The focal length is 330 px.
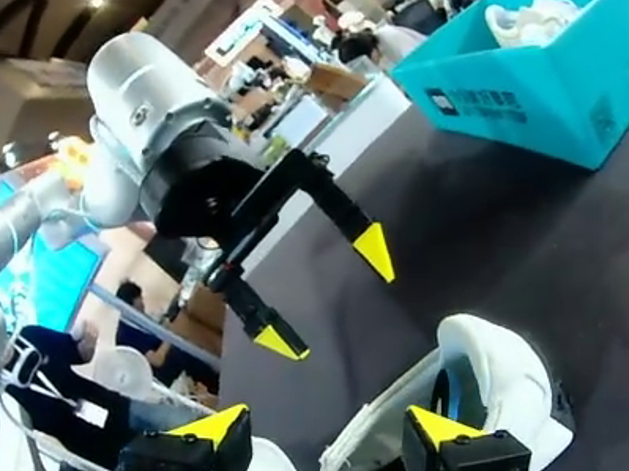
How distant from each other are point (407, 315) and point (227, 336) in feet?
1.68

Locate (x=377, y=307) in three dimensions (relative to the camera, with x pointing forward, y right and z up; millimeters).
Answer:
(386, 76, -86)

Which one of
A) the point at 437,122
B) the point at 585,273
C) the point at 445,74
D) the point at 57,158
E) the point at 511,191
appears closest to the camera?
the point at 585,273

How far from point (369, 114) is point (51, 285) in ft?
4.99

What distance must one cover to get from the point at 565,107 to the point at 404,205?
29.1cm

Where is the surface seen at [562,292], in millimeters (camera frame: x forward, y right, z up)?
(211, 200, -38)

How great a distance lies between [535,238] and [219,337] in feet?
6.51

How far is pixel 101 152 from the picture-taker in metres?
0.30

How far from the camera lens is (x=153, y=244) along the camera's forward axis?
1.80m

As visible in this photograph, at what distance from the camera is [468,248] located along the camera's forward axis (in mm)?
330

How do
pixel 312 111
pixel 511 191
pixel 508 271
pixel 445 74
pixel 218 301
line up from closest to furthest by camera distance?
pixel 508 271 → pixel 511 191 → pixel 445 74 → pixel 312 111 → pixel 218 301

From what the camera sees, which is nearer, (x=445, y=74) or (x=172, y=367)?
(x=445, y=74)

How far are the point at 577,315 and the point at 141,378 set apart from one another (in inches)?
70.13

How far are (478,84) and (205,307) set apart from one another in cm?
183.9

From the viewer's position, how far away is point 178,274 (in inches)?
71.50

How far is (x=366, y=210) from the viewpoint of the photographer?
57.9 centimetres

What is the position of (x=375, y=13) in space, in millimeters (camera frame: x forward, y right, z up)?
(5000, 1039, 4116)

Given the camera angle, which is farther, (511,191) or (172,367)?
(172,367)

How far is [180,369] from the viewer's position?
1.99 m

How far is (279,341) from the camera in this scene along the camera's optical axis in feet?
0.78

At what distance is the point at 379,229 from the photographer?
0.698ft

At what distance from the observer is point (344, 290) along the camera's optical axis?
46.7 cm
